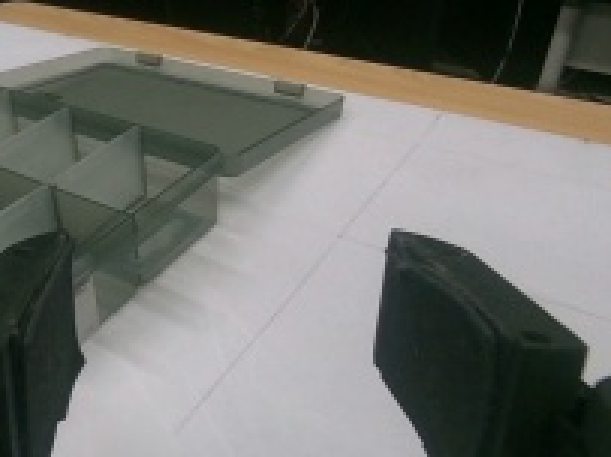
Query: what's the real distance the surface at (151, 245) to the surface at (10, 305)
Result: Approx. 202 mm
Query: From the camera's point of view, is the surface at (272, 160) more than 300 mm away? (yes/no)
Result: Yes
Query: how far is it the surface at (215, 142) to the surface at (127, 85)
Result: Approx. 106 mm
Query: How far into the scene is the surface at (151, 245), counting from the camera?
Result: Approx. 275 mm
